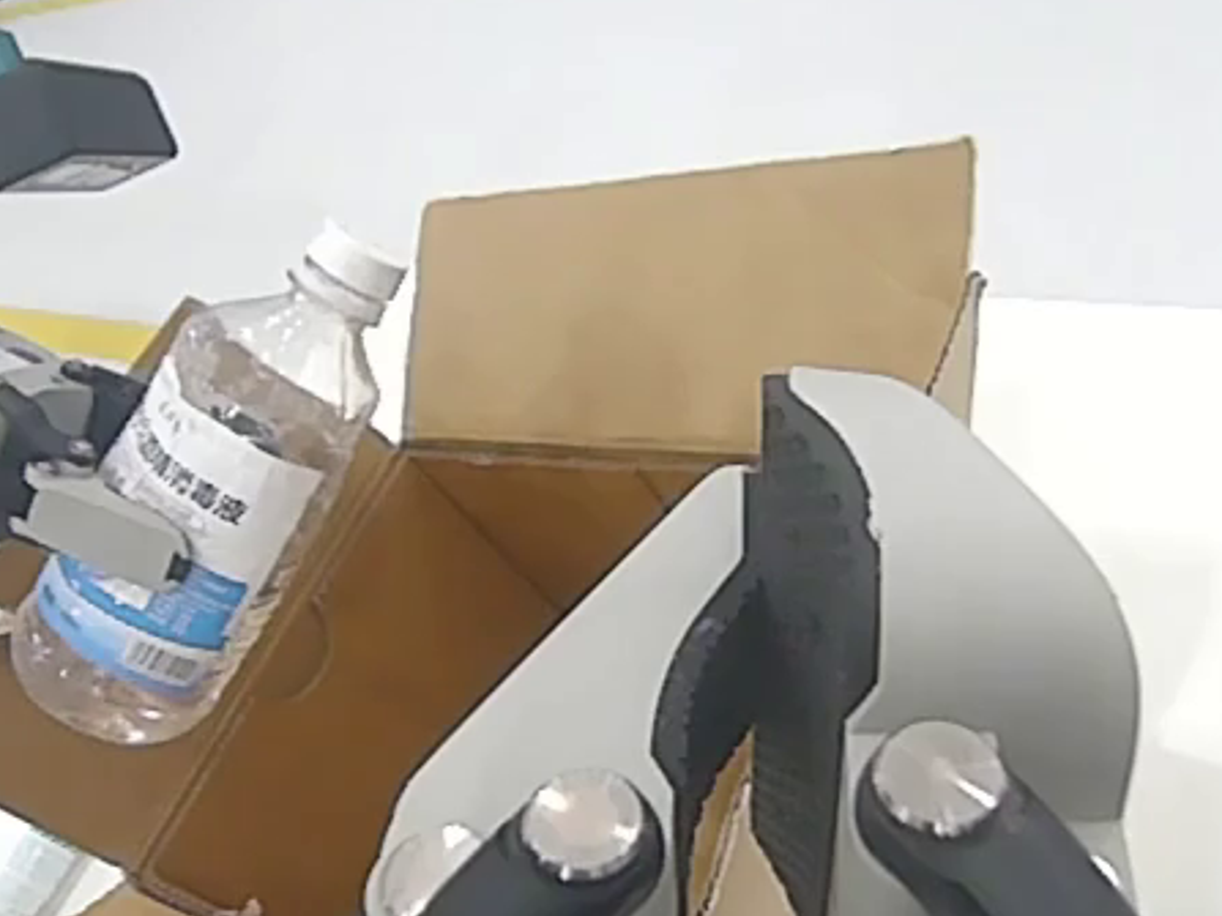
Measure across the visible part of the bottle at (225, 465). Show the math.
Real size ~ 17.9 cm
Opposite edges: (79, 729), (351, 239)
Apparent size = sqrt((351 - 79)**2 + (729 - 239)**2) = 560 px
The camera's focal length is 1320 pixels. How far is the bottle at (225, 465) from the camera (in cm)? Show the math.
Distance = focal length * real size / apparent size = 1320 * 17.9 / 560 = 42.2 cm
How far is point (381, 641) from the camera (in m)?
0.657
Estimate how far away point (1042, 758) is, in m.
0.100
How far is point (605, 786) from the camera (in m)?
0.088
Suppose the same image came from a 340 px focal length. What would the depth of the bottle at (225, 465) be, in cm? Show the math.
Distance = focal length * real size / apparent size = 340 * 17.9 / 560 = 10.9 cm
